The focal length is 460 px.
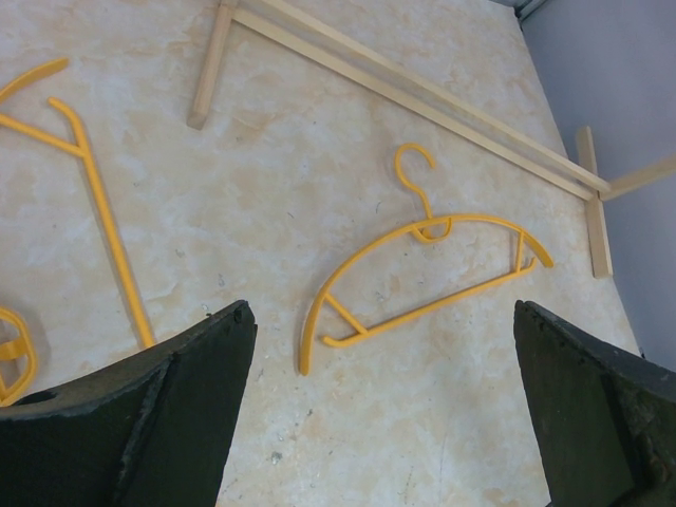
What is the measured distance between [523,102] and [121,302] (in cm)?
63.3

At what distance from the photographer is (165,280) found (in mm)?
360

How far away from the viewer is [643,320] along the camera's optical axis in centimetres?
70.8

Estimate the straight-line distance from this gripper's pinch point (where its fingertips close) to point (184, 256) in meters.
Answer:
0.26

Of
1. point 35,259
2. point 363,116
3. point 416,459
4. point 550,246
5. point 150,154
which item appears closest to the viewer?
point 35,259

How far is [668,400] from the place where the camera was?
66mm

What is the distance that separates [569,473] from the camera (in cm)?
9.9

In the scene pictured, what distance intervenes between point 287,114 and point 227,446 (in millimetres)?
384

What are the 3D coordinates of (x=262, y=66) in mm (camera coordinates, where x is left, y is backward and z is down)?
(74, -463, -187)

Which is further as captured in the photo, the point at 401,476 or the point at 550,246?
the point at 550,246

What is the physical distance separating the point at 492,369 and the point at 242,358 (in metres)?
0.42

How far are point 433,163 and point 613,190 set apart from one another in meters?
0.35

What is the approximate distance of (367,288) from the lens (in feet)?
1.47

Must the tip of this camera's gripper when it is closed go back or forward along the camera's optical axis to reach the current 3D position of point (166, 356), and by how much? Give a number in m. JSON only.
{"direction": "back", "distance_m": 0.048}

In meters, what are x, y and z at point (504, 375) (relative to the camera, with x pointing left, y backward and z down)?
(-0.190, -0.504, 0.139)

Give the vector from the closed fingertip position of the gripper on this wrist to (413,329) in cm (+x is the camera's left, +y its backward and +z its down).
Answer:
(-6.3, -31.3, 5.8)

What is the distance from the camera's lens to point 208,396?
0.11 metres

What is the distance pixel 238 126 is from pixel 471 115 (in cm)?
28.2

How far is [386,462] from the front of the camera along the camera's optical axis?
403mm

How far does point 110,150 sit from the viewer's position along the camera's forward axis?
0.37m

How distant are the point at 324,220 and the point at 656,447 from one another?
15.39 inches

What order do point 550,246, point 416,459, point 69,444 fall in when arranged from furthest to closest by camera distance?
point 550,246 > point 416,459 > point 69,444

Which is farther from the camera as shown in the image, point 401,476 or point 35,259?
point 401,476

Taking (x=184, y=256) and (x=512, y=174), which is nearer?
(x=184, y=256)

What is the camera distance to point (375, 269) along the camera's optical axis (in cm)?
46.0

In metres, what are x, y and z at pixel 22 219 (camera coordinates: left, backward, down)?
(0.211, -0.328, -0.023)

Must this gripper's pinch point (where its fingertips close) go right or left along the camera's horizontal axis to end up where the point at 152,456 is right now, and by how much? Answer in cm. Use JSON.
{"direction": "left", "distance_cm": 4.9}
